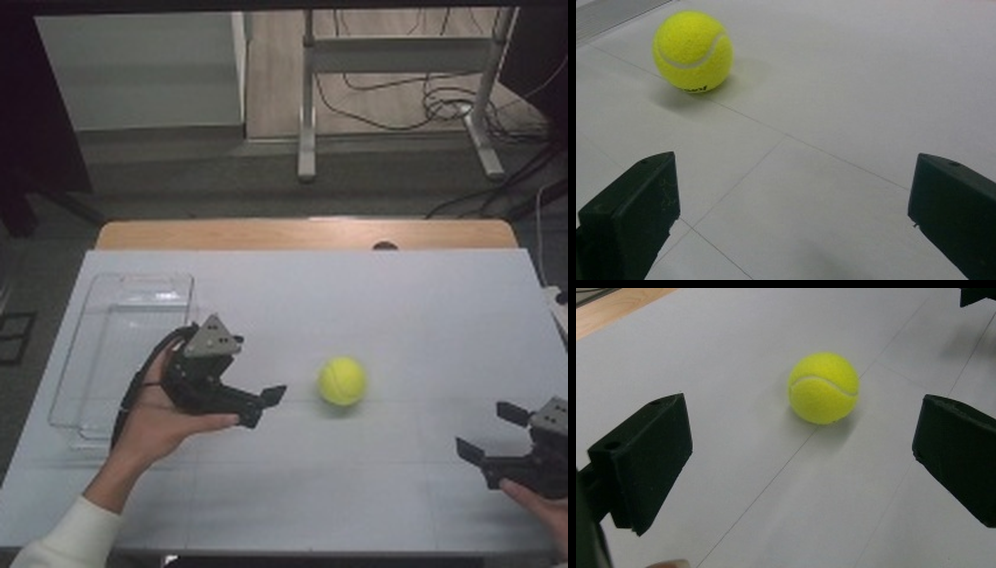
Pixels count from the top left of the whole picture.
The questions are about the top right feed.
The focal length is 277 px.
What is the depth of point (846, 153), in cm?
18.9
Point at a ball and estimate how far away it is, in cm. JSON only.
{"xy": [692, 52], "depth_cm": 21.0}
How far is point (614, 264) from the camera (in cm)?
6.3
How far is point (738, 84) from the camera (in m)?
0.26
